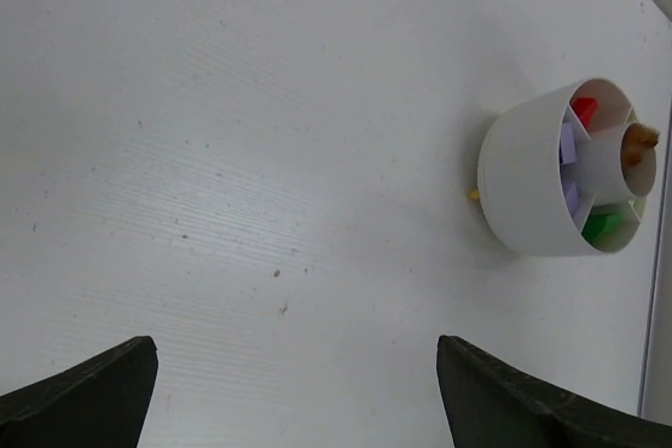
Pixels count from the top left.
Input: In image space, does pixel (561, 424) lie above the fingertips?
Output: nope
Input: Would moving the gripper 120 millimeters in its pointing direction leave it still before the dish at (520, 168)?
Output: yep
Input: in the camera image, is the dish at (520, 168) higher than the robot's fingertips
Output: yep
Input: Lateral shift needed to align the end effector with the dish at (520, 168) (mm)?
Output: 177 right
